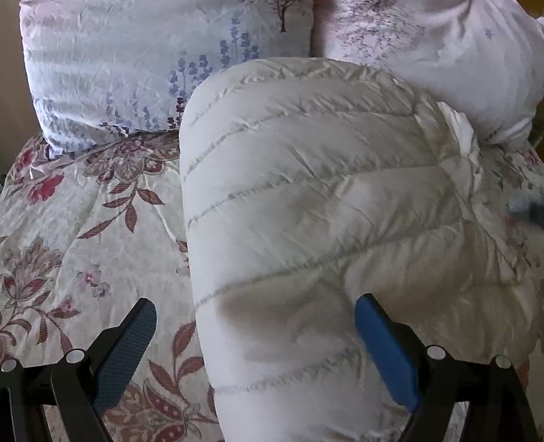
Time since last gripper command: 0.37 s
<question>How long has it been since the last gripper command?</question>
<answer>0.37 s</answer>
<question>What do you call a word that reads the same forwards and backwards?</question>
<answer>A palindrome</answer>
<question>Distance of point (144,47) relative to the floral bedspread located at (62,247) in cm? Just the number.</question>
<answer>23.1</answer>
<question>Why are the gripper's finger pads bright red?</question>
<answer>They aren't red; they're blue.</answer>
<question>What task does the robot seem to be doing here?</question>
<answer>Handling or folding quilted bedding</answer>
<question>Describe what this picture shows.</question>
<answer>Two blue-padded gripper fingers reach toward a cream quilted item lying on a floral-patterned cover, with patterned pillows behind it.</answer>
